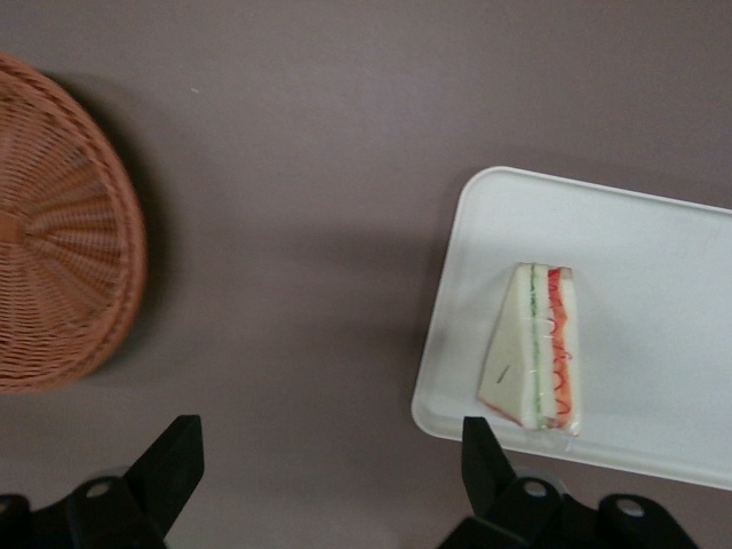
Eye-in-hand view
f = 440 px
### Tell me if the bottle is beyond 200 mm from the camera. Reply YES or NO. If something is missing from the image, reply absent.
absent

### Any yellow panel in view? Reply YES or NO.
NO

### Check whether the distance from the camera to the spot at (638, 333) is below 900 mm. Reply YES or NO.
YES

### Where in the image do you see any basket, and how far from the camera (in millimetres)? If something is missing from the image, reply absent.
(57, 229), 398 mm

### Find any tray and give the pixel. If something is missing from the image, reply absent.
(641, 253)

